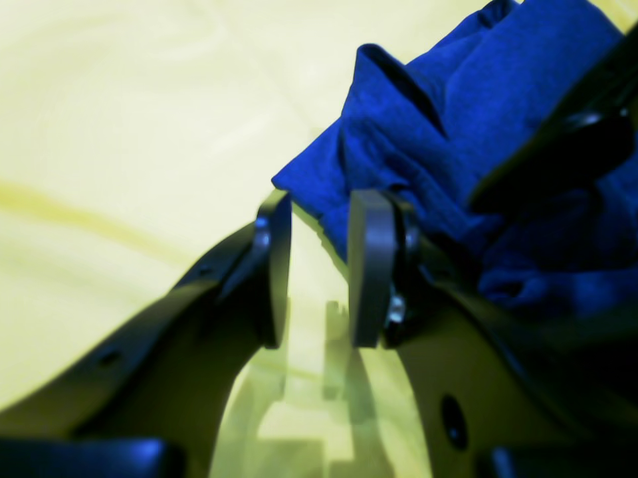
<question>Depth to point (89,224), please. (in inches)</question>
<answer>Somewhere near 8.2 in.</answer>
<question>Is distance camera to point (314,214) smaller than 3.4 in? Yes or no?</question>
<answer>no</answer>
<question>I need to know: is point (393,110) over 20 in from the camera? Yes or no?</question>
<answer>no</answer>
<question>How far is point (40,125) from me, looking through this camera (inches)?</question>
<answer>It's roughly 8.8 in from the lens.</answer>
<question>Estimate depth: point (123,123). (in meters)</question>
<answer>0.224 m.</answer>
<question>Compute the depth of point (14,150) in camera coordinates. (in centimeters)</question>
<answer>It's roughly 21.9 cm from the lens.</answer>
